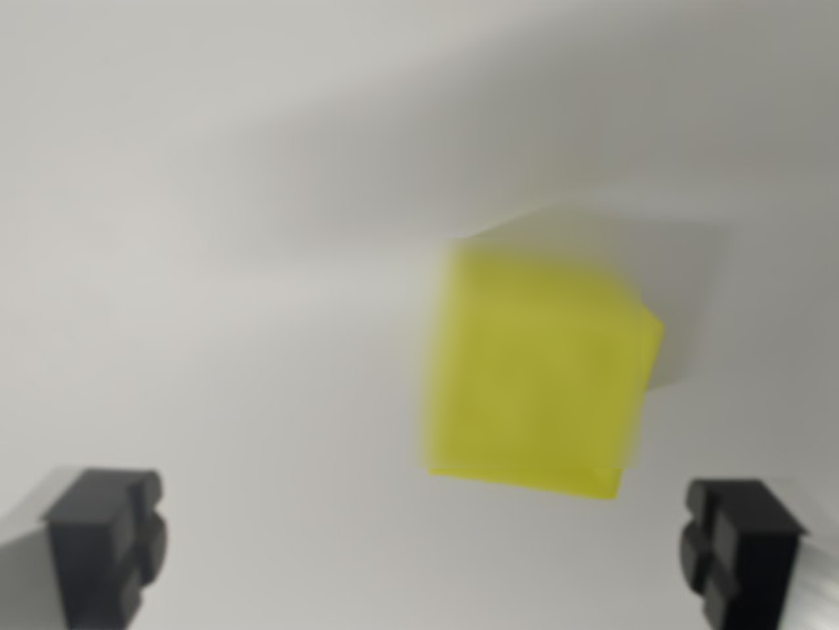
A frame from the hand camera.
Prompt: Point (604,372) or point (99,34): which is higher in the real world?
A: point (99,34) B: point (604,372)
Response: B

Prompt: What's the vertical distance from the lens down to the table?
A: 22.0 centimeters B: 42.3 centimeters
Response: A

